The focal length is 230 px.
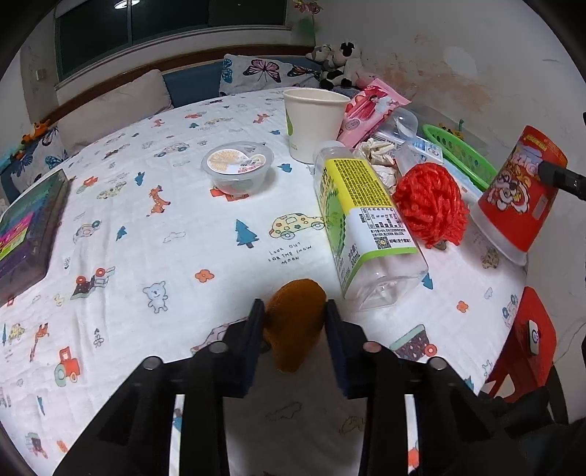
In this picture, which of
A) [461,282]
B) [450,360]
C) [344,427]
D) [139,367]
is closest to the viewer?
[139,367]

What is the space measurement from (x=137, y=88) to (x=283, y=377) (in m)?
1.195

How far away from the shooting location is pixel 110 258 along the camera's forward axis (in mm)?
161

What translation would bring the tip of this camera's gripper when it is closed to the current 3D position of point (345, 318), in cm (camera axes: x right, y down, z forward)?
(3.7, 1.3, 1.7)

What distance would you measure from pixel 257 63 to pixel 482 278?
4.231 ft

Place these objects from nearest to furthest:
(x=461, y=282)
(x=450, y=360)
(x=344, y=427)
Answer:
(x=344, y=427), (x=450, y=360), (x=461, y=282)

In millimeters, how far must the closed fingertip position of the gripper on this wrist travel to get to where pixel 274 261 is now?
50

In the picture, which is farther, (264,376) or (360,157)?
(360,157)

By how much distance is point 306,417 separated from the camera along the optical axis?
106 mm

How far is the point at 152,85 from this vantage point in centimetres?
68.9

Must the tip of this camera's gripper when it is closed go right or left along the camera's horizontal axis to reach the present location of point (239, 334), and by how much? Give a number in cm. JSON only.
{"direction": "left", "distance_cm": 2.2}

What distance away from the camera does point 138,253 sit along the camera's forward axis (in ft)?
0.547

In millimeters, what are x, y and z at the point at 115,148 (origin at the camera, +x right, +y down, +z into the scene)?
(-331, -189, 293)

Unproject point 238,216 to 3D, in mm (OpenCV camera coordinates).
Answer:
(-48, -29, 197)

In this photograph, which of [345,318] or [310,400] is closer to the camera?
[310,400]

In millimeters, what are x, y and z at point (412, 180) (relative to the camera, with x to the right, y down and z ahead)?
(81, -46, 132)

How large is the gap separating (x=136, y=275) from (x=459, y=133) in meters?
1.198

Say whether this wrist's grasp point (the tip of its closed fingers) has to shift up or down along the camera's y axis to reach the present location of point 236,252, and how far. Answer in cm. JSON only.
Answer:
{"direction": "up", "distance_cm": 3.3}

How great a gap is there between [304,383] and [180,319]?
92 millimetres

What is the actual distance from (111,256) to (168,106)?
1052mm

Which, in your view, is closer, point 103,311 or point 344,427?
point 344,427

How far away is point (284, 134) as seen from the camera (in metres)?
0.306

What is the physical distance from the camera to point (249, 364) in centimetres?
7.6

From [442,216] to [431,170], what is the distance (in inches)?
1.30

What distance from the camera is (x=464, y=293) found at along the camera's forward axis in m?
0.161

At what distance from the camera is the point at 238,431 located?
0.097 metres

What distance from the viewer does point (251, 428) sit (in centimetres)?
9.9
